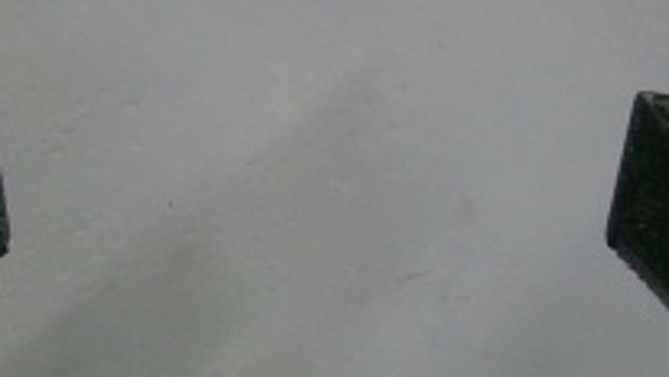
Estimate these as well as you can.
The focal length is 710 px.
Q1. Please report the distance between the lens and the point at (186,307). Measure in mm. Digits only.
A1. 141

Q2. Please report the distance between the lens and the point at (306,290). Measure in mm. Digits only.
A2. 149

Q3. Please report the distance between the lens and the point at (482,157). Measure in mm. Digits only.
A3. 172

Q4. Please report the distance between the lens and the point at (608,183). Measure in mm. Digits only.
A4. 178

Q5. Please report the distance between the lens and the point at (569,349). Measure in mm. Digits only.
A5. 159

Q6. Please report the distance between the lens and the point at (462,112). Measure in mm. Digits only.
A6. 175

